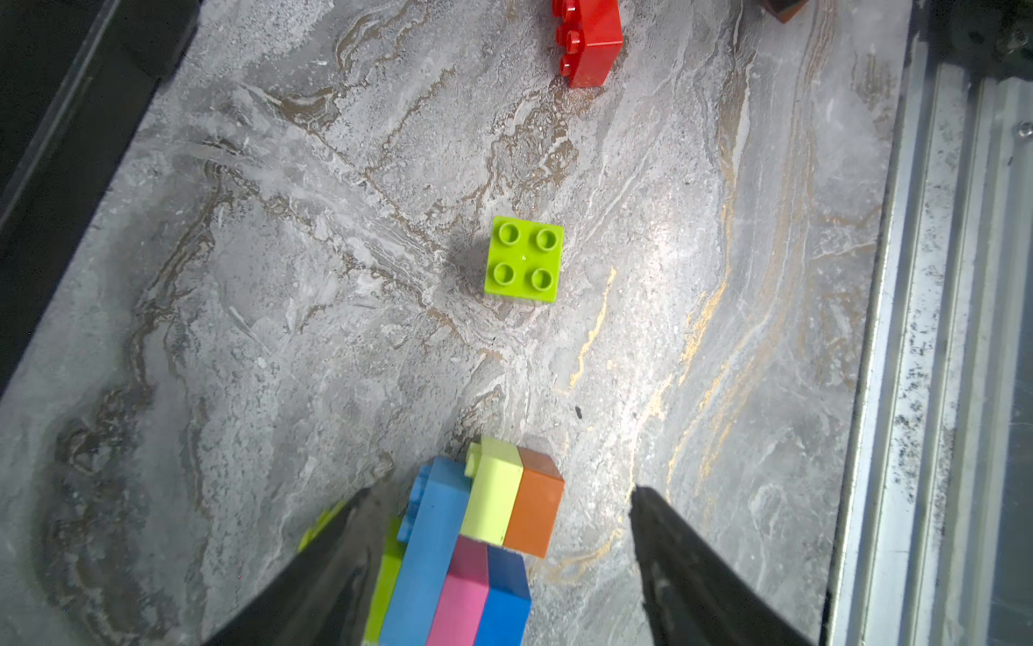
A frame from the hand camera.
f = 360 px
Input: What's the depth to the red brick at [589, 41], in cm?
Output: roughly 16.9 cm
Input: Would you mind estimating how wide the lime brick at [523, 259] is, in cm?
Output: roughly 3.1 cm
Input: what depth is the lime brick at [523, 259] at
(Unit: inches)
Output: roughly 6.0 in
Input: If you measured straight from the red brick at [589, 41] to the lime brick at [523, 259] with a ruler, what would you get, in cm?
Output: roughly 10.4 cm
